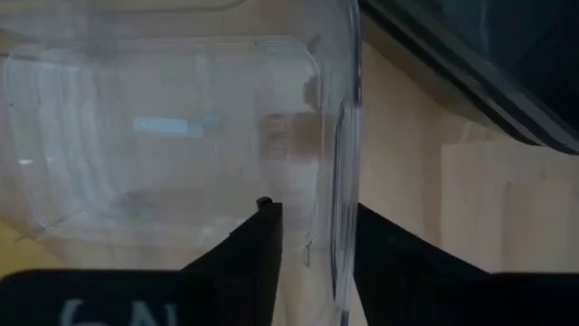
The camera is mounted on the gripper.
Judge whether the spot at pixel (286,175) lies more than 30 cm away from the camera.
No.
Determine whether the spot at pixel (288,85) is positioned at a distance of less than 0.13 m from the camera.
No.
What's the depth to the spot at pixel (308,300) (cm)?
~27.4 cm.
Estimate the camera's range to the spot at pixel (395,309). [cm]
~6.8 cm.
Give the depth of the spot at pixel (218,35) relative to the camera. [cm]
~20.7 cm.
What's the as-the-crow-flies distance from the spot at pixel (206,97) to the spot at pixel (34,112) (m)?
~0.144 m.
